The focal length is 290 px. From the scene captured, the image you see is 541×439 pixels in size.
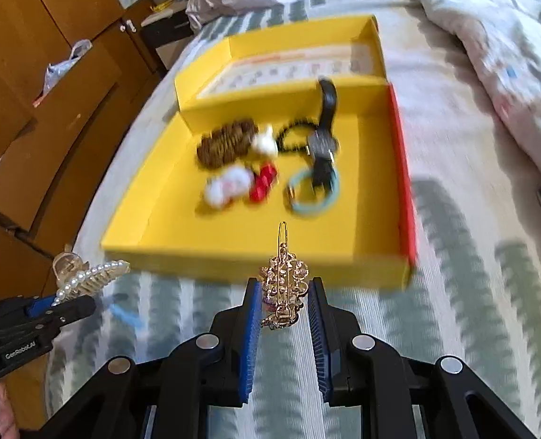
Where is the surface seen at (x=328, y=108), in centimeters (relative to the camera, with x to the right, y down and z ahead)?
(7.0, -13.5, 33.3)

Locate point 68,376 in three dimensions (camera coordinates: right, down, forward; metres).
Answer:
(-0.276, 0.214, 0.284)

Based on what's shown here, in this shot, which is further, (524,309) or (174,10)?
(174,10)

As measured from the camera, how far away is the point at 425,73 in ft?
1.269

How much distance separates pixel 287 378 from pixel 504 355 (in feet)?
0.651

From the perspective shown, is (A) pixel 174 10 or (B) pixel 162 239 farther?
(A) pixel 174 10

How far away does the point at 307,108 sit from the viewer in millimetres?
390

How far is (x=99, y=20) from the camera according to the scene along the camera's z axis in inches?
41.42

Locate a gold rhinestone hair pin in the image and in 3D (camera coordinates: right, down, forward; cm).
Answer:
(283, 289), at (0.6, 3.1, 12.6)

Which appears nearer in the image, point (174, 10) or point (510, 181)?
point (510, 181)

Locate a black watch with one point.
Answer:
[322, 133]

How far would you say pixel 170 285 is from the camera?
32.7 centimetres

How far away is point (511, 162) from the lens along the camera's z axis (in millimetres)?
268

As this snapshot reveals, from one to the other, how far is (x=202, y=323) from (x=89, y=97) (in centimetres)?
110.9

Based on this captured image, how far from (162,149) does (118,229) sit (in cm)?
14.3

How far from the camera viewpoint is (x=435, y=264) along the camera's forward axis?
9.38 inches

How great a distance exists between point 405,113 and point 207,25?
0.860 m

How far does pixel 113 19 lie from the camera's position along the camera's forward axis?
1.133 m

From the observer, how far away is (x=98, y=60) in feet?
3.129

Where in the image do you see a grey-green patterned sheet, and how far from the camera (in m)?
(454,313), 0.211 m

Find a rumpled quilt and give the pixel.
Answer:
(525,29)
